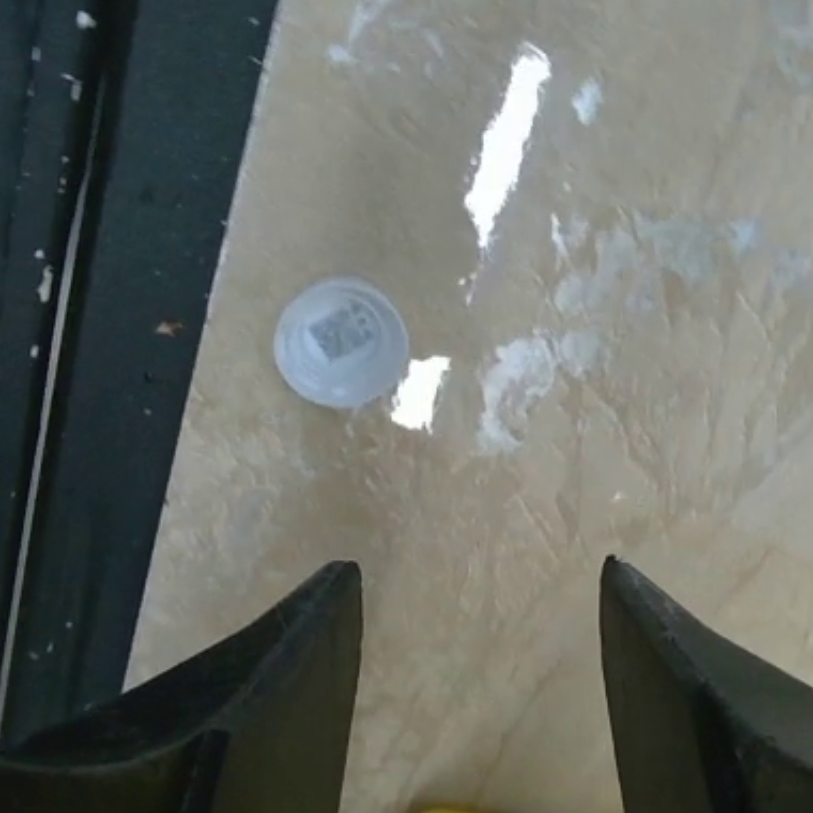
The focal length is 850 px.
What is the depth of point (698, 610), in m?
0.270
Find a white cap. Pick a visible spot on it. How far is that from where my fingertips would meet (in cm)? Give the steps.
Where the fingertips would meet: pixel (477, 578), depth ≈ 14.9 cm
White cap: pixel (343, 347), depth ≈ 21.2 cm
Ahead = object depth − fingertip depth = 21.2 − 14.9 = 6.3 cm
Right of the fingertips ≈ -3.4 cm
Down from the fingertips ≈ -5.0 cm
Straight-line distance = √(ahead² + right² + down²) = √(6.3² + (-3.4)² + (-5.0)²) = 8.7 cm
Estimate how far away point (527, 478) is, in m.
0.238
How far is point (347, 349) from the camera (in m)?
0.213
